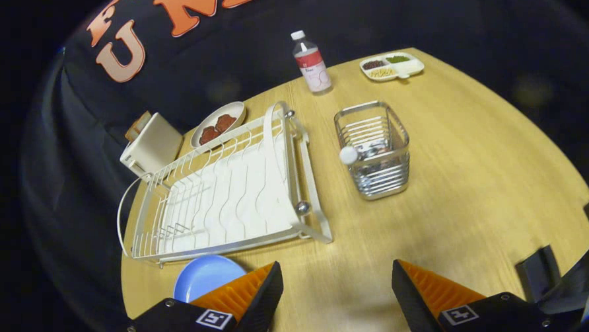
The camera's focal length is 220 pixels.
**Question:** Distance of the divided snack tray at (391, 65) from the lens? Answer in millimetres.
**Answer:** 455

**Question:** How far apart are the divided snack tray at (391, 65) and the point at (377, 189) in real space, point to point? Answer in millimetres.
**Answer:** 414

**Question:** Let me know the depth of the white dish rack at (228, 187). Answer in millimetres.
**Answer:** 399

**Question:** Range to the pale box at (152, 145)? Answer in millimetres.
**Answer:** 533

